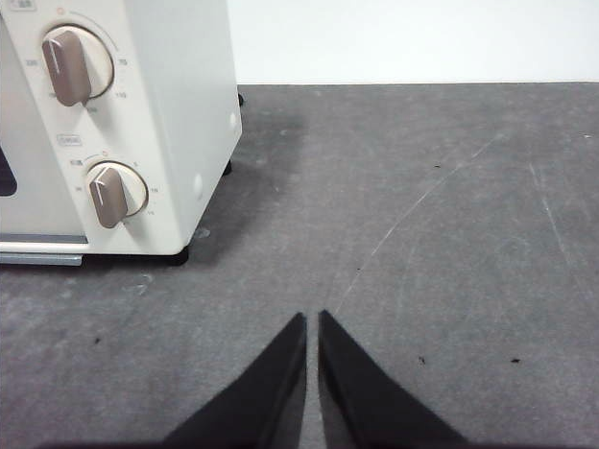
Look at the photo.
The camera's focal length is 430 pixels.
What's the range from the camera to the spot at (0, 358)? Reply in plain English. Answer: The image puts the spot at (0, 358) at a depth of 0.262 m.
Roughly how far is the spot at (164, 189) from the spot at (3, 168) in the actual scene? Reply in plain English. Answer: The straight-line distance between the spot at (164, 189) and the spot at (3, 168) is 0.100 m.
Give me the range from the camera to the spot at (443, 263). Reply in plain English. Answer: The spot at (443, 263) appears at a camera distance of 0.320 m.
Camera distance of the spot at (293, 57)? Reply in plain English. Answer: The image puts the spot at (293, 57) at a depth of 0.676 m.
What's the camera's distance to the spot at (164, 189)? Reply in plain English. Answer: The distance between the lens and the spot at (164, 189) is 0.266 m.
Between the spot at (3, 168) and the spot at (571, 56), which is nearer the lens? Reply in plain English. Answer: In the depth comparison of the spot at (571, 56) and the spot at (3, 168), the closer one is the spot at (3, 168).
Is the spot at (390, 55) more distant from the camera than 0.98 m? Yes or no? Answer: No.
